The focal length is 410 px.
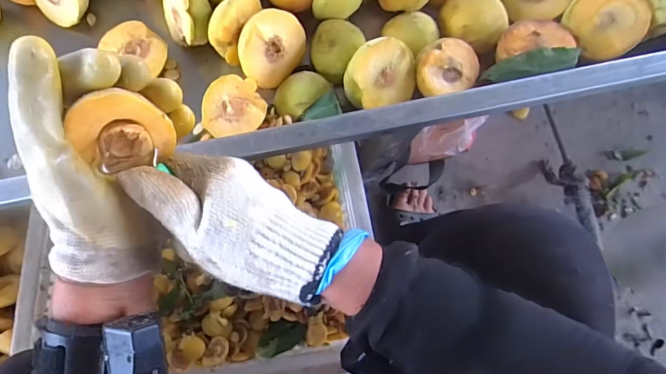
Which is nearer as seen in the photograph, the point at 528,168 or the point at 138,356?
the point at 138,356

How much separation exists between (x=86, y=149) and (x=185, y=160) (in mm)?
57

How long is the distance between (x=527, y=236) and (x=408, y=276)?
15.0 centimetres

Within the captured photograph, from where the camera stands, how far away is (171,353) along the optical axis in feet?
1.688

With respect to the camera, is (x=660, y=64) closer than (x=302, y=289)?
No

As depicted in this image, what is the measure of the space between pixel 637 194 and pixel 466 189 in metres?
0.371

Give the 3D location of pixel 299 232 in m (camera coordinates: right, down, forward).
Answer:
(-0.021, 0.028, 0.246)

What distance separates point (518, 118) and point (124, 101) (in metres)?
0.846

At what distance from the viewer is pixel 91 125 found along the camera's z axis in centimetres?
22.4

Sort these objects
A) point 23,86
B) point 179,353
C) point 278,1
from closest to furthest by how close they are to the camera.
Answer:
point 23,86 < point 278,1 < point 179,353

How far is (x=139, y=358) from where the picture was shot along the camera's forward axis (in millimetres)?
220

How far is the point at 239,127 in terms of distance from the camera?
37.0 cm

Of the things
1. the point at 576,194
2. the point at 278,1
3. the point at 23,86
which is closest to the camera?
the point at 23,86

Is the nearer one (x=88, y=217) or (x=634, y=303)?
(x=88, y=217)

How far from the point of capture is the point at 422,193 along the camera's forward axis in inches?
31.15

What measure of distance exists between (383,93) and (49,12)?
344 mm

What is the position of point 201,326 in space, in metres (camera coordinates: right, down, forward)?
(-0.180, 0.191, 0.535)

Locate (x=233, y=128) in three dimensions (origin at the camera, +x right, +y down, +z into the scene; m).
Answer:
(-0.091, -0.052, 0.369)

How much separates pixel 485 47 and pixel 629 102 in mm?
742

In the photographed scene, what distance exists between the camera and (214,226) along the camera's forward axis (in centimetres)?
23.2

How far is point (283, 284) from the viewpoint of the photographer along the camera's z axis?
239 mm

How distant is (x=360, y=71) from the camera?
0.374 metres

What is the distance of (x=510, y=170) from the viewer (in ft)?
2.911
